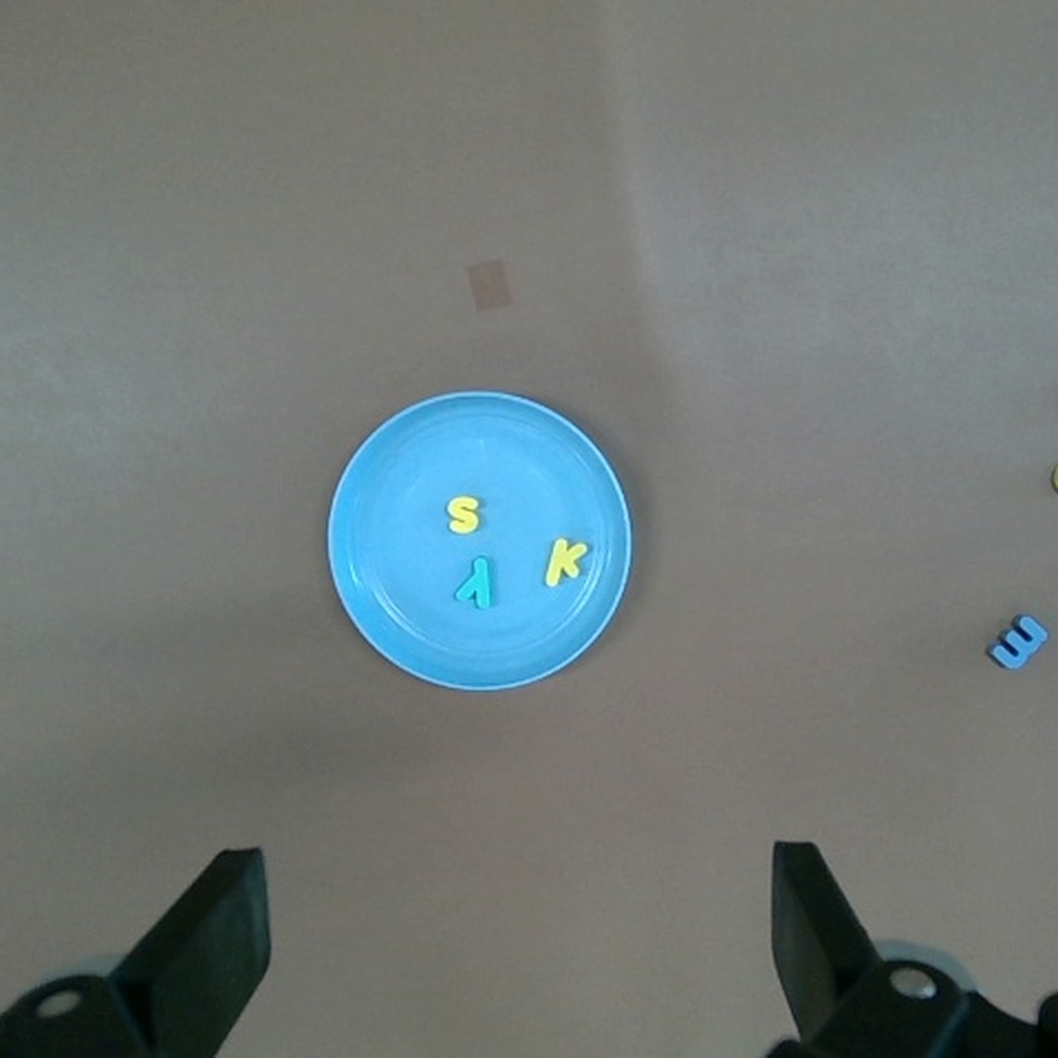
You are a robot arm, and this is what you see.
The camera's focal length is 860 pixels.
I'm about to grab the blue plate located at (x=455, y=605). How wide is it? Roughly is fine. about 0.20 meters
